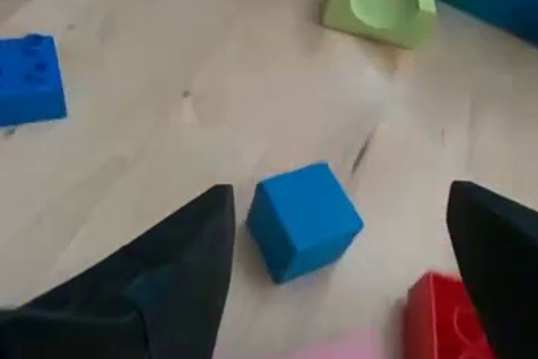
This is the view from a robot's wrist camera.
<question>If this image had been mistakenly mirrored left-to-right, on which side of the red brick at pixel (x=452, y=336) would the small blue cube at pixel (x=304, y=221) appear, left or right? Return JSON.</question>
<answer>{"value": "right"}</answer>
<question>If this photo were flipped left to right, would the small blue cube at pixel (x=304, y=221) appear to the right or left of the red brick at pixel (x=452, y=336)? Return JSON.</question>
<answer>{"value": "right"}</answer>
